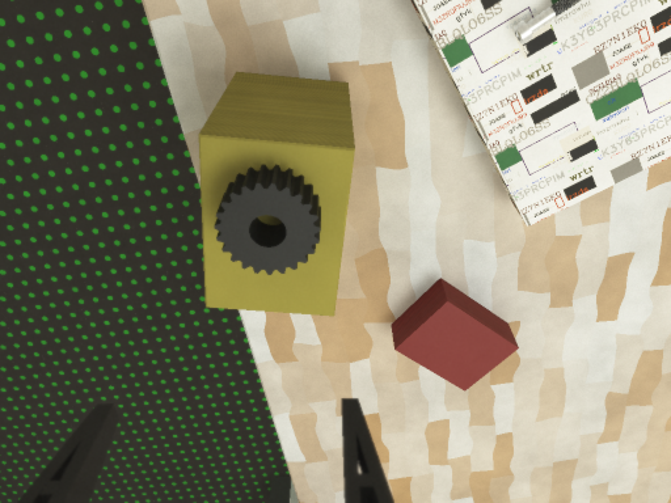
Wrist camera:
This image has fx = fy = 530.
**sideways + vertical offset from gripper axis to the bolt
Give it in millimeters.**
right 118 millimeters, up 49 millimeters

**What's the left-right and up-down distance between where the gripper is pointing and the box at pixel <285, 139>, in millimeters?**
right 4 millimeters, up 14 millimeters

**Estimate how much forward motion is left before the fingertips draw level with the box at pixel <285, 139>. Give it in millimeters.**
125 millimeters

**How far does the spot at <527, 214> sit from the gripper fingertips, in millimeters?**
237 millimeters

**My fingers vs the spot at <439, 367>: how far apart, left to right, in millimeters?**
right 98 millimeters

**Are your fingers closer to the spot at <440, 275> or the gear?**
the gear

